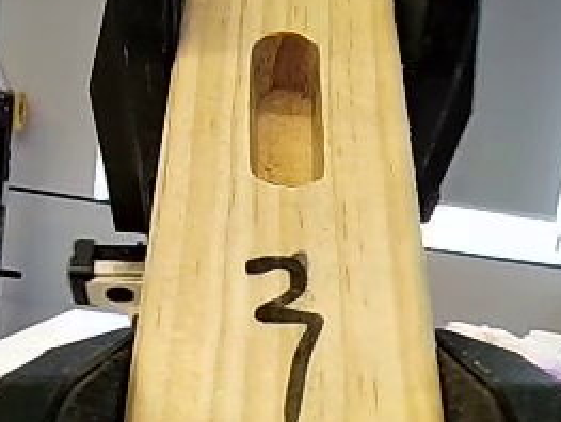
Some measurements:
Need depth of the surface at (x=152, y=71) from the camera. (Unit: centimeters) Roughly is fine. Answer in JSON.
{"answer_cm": 12}
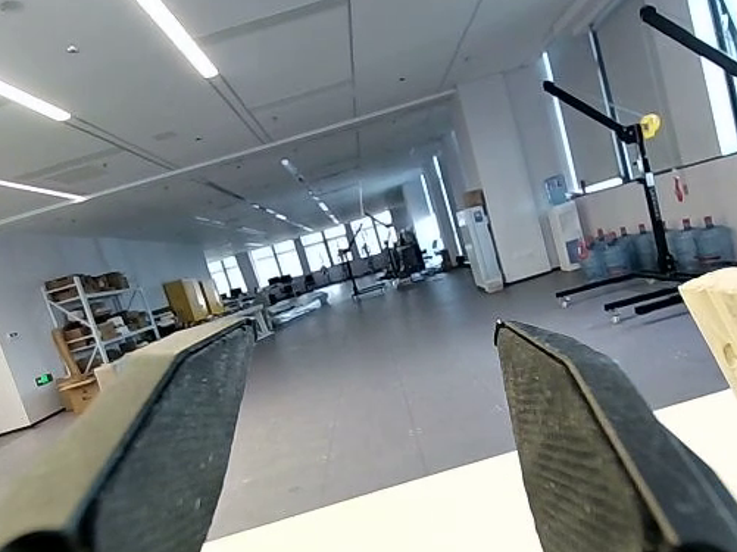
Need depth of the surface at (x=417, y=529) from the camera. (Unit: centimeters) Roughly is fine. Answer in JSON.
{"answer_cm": 41}
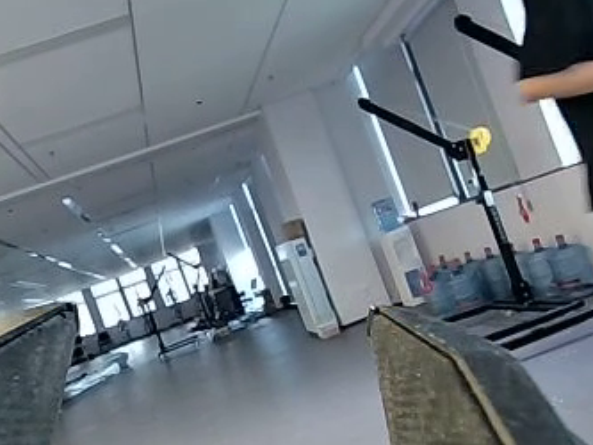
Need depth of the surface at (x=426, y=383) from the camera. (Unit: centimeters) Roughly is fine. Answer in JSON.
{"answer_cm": 8}
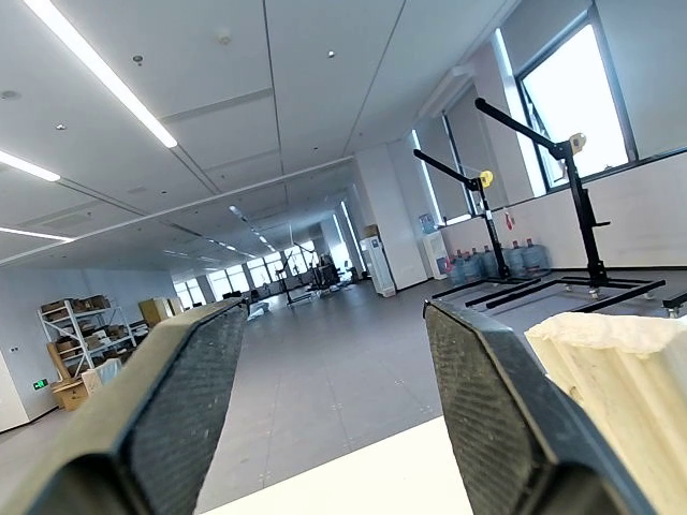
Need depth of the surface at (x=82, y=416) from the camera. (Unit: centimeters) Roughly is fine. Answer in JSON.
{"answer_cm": 5}
